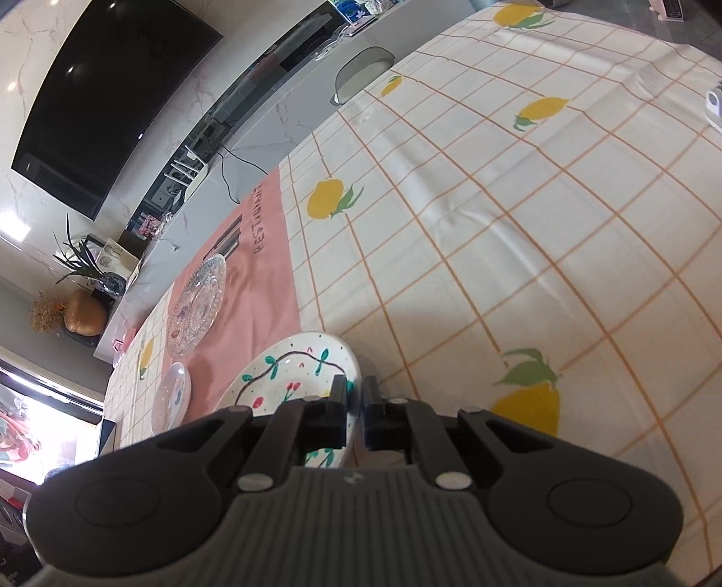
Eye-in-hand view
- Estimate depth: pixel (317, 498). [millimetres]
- approx. 51 mm
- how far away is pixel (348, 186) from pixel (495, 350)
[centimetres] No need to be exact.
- approx. 22 cm
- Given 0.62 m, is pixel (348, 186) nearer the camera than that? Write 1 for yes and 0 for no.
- 1
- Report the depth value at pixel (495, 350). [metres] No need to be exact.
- approx. 0.16 m
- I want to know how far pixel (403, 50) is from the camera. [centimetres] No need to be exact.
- approx. 110 cm
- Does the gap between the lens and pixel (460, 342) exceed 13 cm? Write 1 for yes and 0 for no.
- 1
